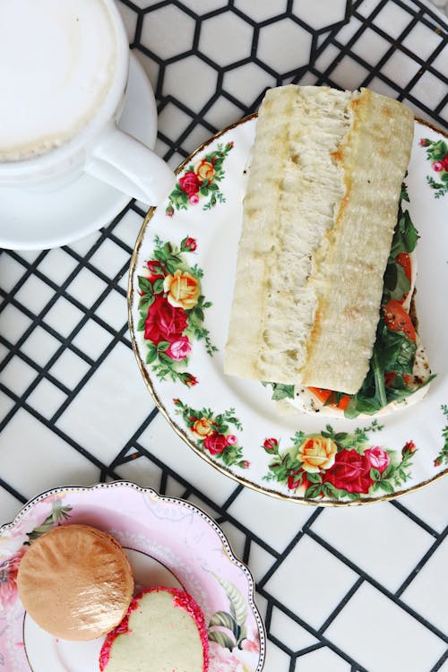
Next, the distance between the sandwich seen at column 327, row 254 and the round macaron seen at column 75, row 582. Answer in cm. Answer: about 22 centimetres
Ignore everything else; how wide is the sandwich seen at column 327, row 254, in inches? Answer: about 3 inches
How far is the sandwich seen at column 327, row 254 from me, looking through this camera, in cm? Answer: about 49 centimetres
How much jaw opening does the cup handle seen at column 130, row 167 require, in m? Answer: about 0.02 metres
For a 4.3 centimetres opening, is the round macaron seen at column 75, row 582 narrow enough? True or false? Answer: false
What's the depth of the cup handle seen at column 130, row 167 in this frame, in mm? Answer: about 432 millimetres
